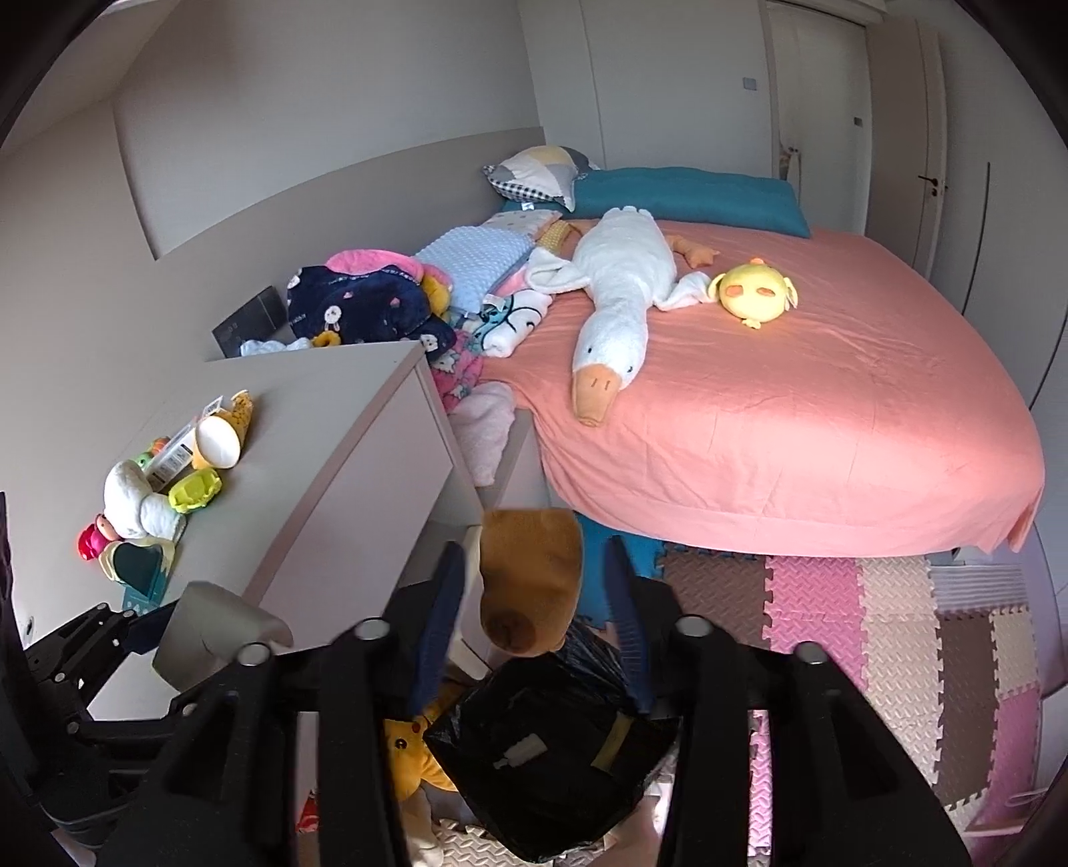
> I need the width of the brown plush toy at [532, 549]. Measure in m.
Something like 0.028 m.
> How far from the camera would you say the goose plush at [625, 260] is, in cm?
88.6 cm.
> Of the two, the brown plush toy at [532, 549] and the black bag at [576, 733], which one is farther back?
The black bag.
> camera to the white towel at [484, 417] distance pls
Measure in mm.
Roughly 727 mm from the viewpoint.
